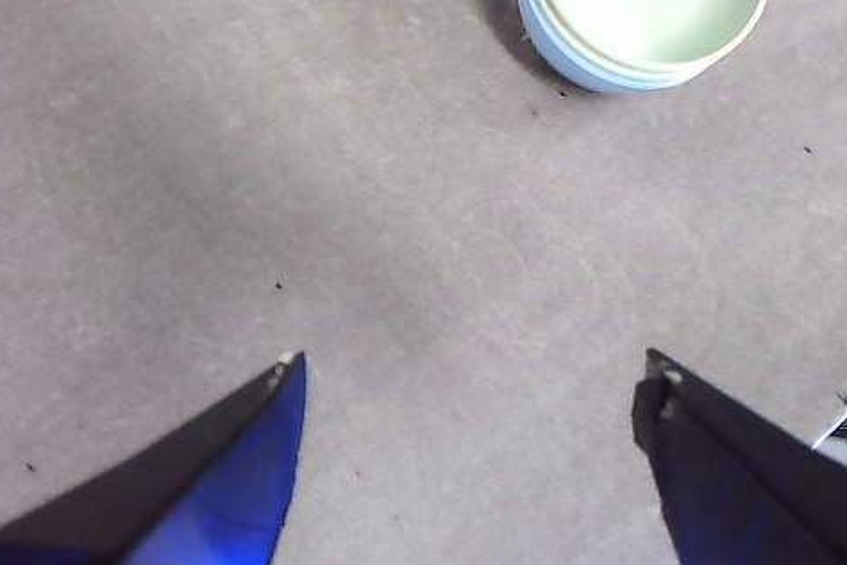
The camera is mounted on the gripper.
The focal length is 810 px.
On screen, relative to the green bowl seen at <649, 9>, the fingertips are lower.
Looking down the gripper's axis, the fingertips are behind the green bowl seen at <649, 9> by 42.0 cm.
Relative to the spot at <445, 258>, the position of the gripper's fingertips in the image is lower.
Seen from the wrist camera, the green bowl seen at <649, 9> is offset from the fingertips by 11.2 cm to the right.
